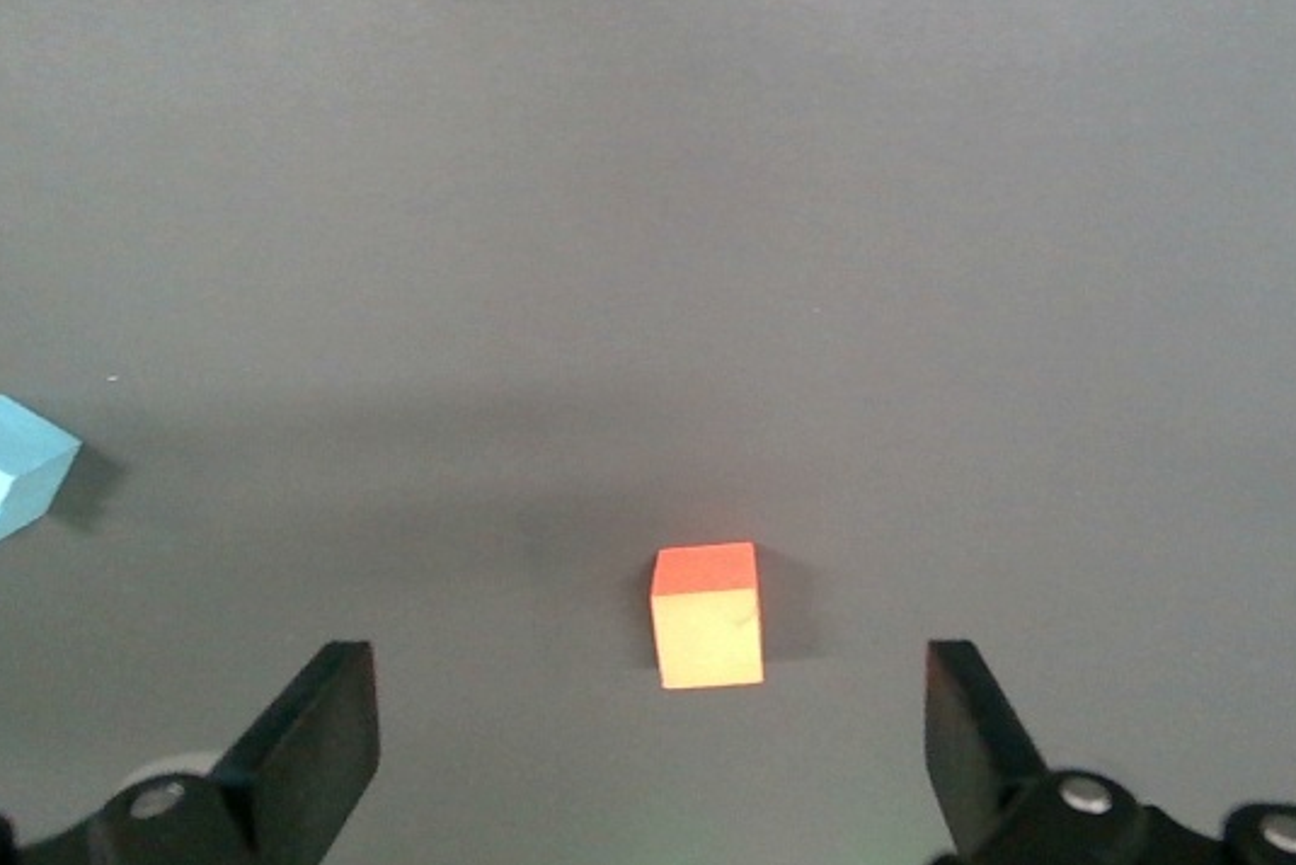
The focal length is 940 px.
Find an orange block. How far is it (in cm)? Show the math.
Location: (706, 582)
Edges: (701, 545), (710, 685)
Size in pixels = sqrt((710 - 701)^2 + (685 - 545)^2) = 140 px
Actual size: about 8.3 cm
Depth = focal length * actual size / size in pixels = 940 * 8.3 / 140 = 55.7 cm
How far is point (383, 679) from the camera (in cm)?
62.5
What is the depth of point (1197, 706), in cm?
60.6
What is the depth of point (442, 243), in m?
0.555
